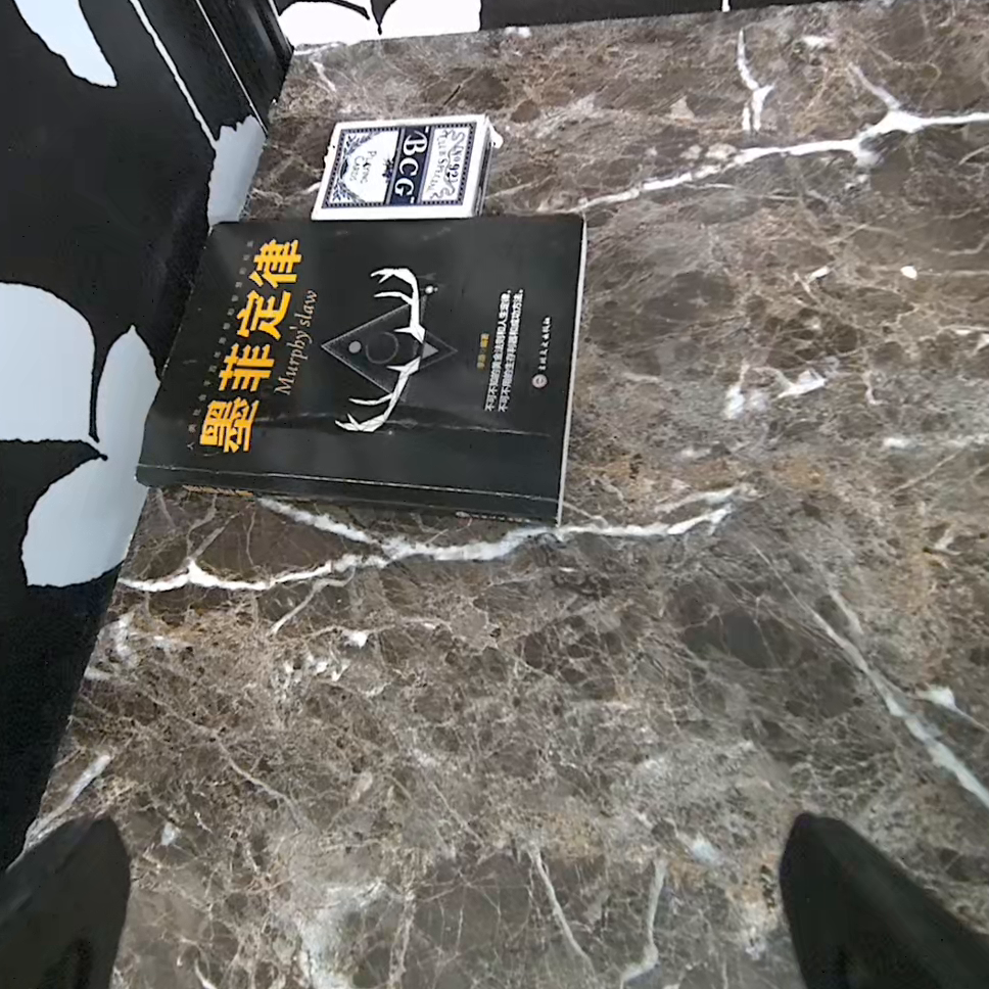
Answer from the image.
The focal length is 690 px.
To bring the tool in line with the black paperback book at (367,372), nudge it left.
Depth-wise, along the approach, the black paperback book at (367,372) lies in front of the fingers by 0.250 metres.
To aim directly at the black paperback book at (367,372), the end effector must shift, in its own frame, down.
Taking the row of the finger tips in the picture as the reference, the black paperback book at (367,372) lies above it.
